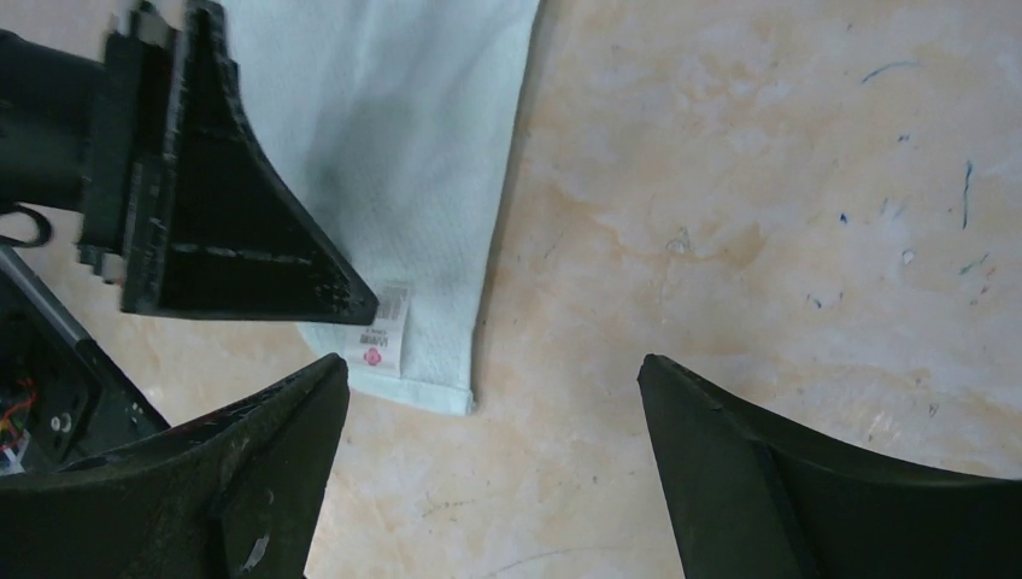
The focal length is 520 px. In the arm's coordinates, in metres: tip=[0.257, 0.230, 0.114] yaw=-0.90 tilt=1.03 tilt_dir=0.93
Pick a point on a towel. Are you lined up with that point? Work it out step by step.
Towel: at (381, 79)
Where the gripper would land if it went straight down: (584, 360)
Gap right in the image ≈ -0.112 m
Gap up in the image ≈ 0.154 m
Image right, in the arm's axes = (cos(yaw), sin(yaw)) = (cos(-0.90), sin(-0.90)) = (0.622, -0.783)
Image up, in the arm's axes = (-sin(yaw), cos(yaw)) = (0.783, 0.622)
Move = gap right × image right + gap up × image up = -0.112 × (0.622, -0.783) + 0.154 × (0.783, 0.622) = (0.051, 0.183) m
New position = tip + move = (0.257, 0.230) + (0.051, 0.183) = (0.308, 0.413) m
Distance to move = √(0.051² + 0.183²) = 0.190 m
Lined up (within 0.02 m)? 0.190 ≥ 0.02, so no
